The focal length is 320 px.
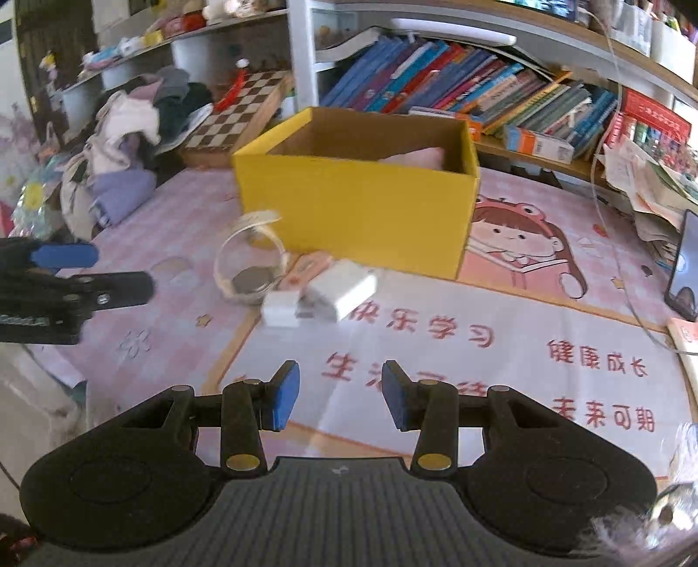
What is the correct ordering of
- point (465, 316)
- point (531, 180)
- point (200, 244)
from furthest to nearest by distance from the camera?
point (531, 180) → point (200, 244) → point (465, 316)

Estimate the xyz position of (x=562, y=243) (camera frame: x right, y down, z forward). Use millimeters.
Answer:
(314, -66, 376)

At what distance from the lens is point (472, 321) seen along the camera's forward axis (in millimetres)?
289

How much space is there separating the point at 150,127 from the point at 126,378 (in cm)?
50.1

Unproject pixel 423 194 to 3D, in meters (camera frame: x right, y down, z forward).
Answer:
(0.074, -0.084, 0.269)

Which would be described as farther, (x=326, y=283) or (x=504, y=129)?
(x=504, y=129)

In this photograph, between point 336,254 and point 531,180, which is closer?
point 336,254

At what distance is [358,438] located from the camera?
0.713 feet

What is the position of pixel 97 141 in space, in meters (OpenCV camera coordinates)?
(-0.513, -0.315, 0.495)

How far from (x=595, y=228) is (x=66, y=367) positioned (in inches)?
29.73

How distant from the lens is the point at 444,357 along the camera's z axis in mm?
263

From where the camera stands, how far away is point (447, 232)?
0.290m

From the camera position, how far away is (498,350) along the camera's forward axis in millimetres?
264

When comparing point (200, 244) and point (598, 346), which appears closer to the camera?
point (598, 346)

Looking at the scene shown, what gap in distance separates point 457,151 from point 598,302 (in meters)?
0.281

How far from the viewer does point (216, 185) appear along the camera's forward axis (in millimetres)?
520

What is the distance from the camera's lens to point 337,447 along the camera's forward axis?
0.212m

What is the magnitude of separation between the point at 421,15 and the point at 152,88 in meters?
0.648

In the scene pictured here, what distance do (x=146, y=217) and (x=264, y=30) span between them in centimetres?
72.4

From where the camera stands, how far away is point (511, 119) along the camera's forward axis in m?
0.532

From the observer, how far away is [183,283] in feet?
1.122

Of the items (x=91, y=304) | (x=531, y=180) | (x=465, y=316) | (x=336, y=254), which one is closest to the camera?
(x=91, y=304)

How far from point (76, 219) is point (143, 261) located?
0.430 meters
